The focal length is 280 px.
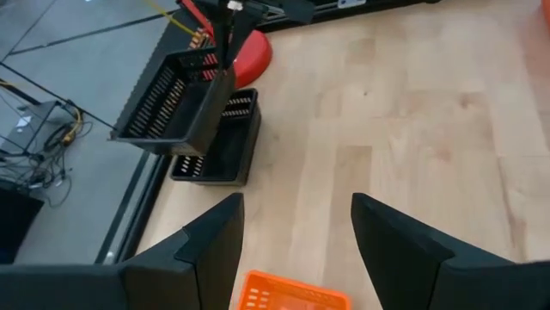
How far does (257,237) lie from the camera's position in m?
0.380

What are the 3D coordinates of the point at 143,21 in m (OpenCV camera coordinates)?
(-1.297, -1.312, 2.667)

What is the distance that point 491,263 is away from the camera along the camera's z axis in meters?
0.055

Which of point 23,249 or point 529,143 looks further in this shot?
point 23,249

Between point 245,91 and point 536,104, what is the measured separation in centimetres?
37.2

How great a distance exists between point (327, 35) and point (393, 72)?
6.10 inches

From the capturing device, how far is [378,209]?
8.9 cm

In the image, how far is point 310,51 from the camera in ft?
1.668

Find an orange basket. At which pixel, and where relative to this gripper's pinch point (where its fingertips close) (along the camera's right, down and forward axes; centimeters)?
[292,295], offset (0.8, 14.2, 21.6)

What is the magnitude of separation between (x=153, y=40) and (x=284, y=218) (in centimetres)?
256.4

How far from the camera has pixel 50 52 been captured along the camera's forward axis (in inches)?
124.25

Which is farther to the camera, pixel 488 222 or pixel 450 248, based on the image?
pixel 488 222

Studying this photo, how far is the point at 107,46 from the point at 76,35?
2.601ft

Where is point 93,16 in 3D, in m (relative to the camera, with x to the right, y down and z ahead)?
(-2.135, -1.634, 3.193)

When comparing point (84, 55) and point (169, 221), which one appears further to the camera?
point (84, 55)

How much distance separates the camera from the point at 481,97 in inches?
13.96

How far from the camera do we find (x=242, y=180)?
40.2cm

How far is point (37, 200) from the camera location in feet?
6.256
